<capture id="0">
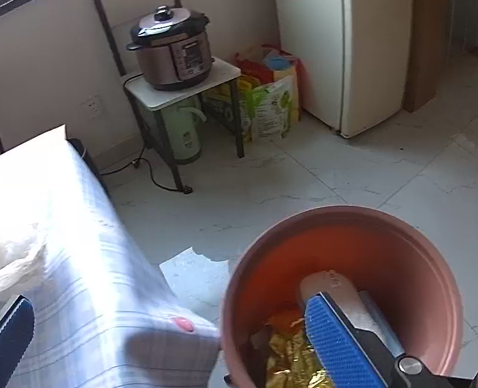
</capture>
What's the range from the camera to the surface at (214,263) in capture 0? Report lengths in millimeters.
1175 millimetres

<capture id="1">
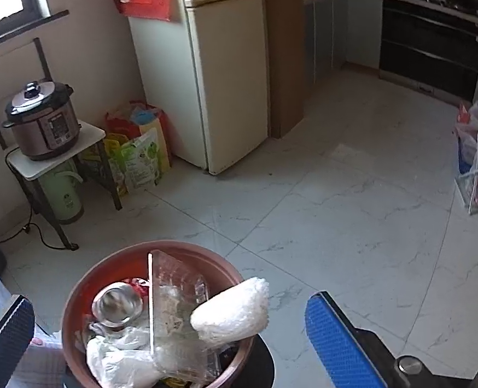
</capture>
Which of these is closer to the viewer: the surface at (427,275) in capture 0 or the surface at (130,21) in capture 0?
The surface at (427,275) in capture 0

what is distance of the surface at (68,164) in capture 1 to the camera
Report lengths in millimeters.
1425 millimetres

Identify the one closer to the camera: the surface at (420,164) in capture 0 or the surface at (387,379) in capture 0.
The surface at (387,379) in capture 0

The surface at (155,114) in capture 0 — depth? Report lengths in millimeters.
1165 millimetres

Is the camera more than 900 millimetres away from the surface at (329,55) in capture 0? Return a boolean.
True

